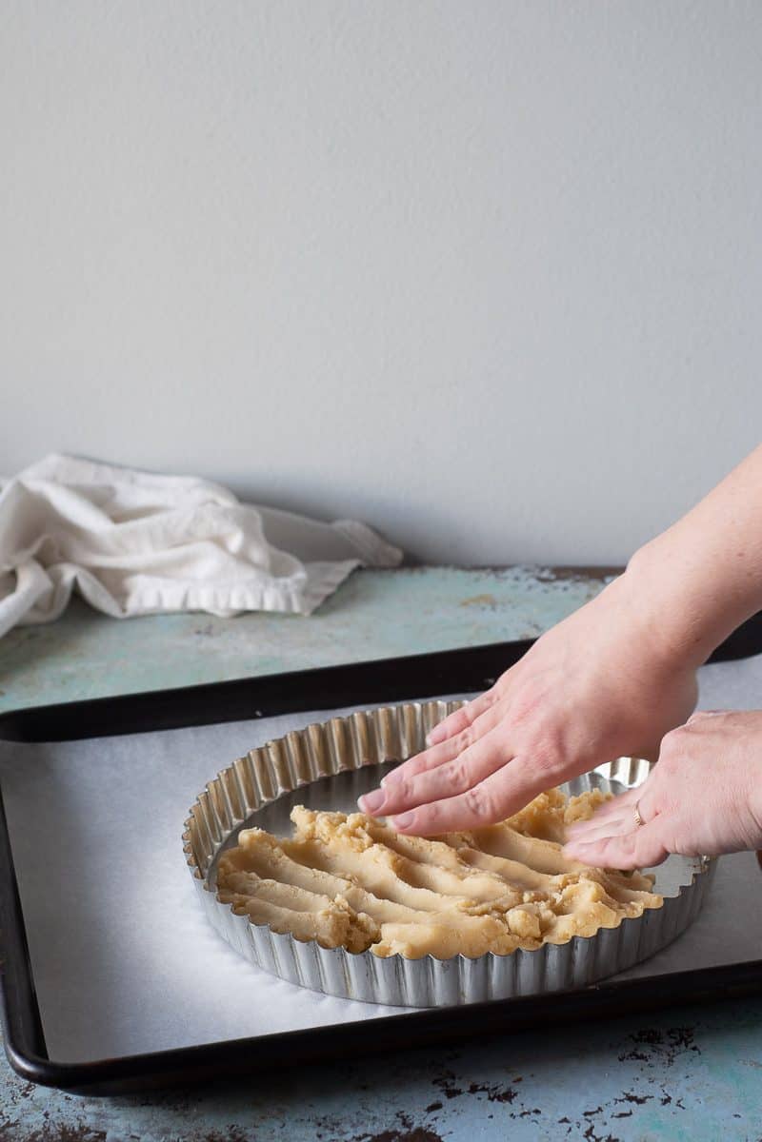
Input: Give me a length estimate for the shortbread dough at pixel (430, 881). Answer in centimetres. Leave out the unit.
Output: 19.7
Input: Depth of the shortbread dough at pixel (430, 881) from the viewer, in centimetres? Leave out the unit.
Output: 83.9
